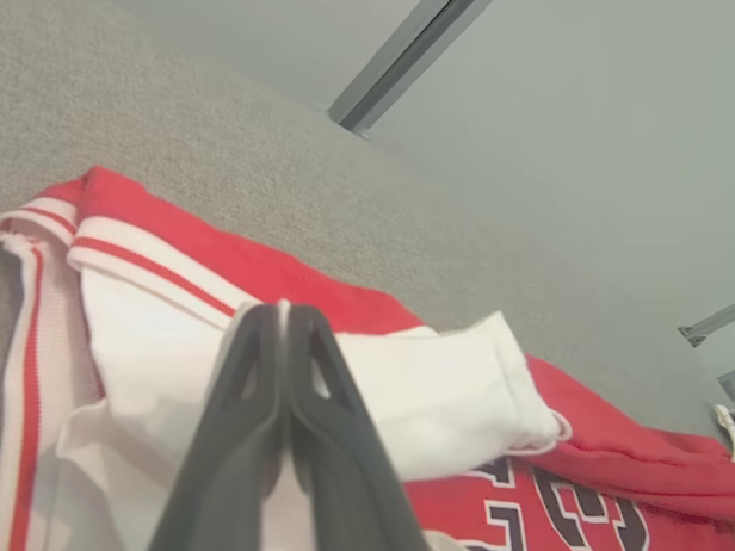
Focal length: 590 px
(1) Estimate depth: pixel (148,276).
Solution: Close to 0.16m.
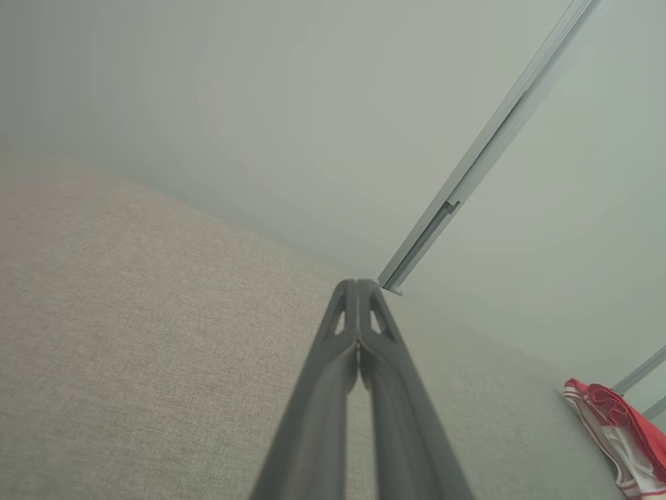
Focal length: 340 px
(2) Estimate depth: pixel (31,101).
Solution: Close to 0.62m.
